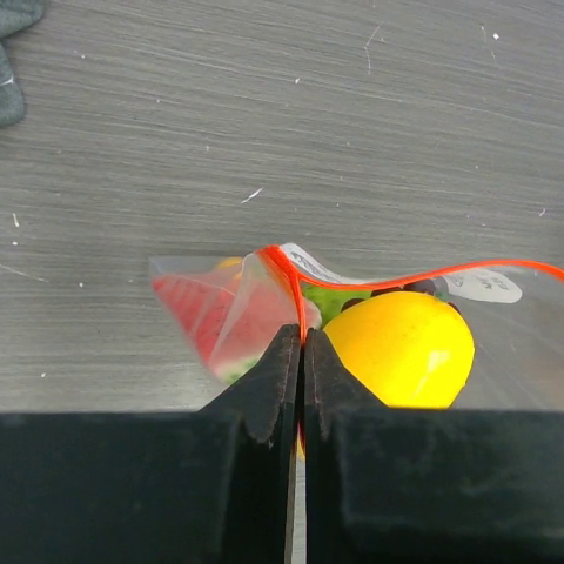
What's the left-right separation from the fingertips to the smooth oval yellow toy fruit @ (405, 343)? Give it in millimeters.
Right 46 millimeters
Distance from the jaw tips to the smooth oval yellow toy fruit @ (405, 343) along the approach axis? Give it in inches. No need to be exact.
1 inch
